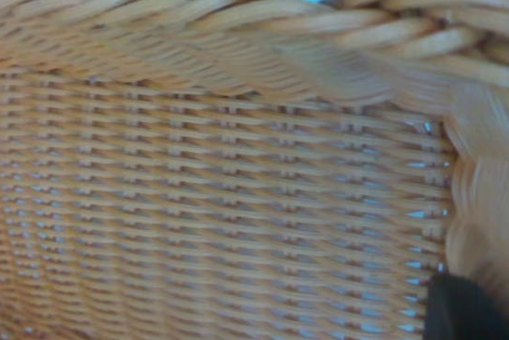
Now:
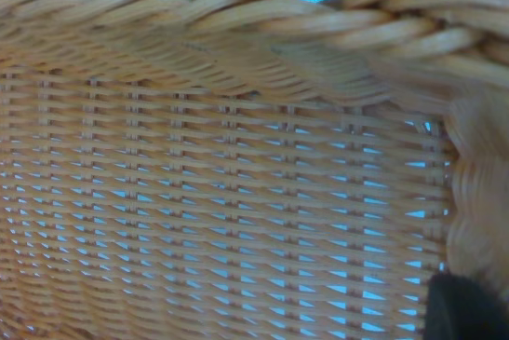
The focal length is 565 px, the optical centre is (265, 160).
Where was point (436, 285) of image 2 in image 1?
on the gripper
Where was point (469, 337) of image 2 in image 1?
on the gripper
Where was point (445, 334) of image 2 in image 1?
on the gripper
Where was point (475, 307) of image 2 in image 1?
on the gripper
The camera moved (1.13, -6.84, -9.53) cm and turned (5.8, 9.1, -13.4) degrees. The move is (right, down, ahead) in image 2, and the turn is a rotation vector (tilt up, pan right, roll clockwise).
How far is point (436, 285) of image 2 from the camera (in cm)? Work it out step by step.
In image 1: it moves with the camera, so can't triangulate
Depth by eye: about 11.9 cm
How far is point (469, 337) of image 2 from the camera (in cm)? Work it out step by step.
In image 1: it moves with the camera, so can't triangulate
Depth by eye: about 9.6 cm
